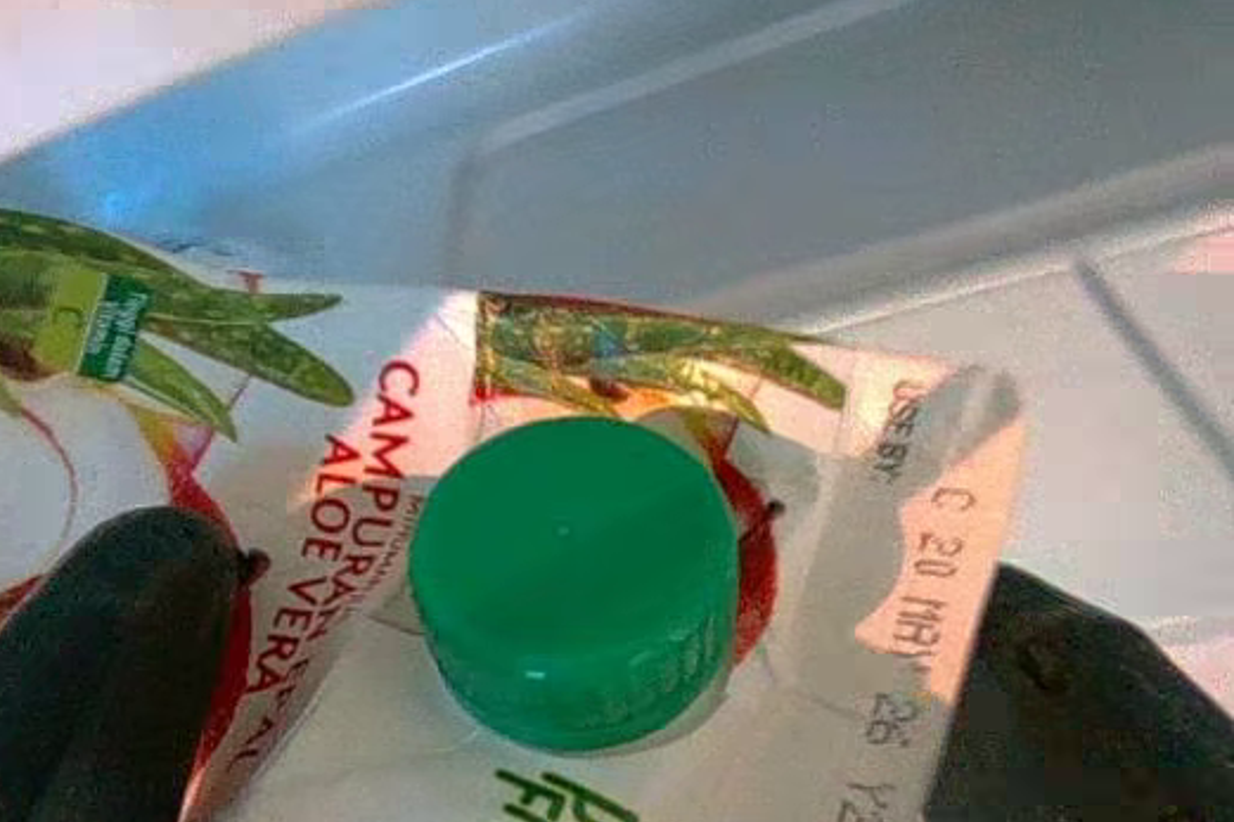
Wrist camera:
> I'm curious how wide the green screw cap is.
~2.4 centimeters
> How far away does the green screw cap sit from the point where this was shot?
~7.3 centimeters
